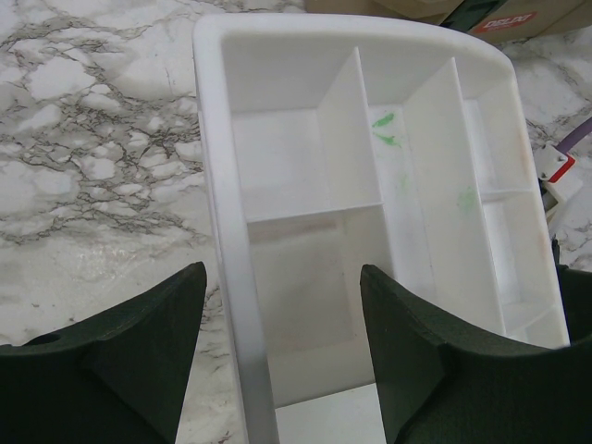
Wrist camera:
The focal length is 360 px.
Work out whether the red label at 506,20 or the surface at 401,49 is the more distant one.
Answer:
the red label at 506,20
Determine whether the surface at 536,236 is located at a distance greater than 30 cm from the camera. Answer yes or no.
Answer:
no
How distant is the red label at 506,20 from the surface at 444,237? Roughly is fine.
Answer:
about 35 cm
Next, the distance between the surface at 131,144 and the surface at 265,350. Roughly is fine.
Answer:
about 32 cm
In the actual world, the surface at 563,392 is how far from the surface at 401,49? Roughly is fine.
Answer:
about 15 cm
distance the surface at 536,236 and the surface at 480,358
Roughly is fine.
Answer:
about 18 cm
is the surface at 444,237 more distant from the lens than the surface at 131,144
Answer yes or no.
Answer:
no
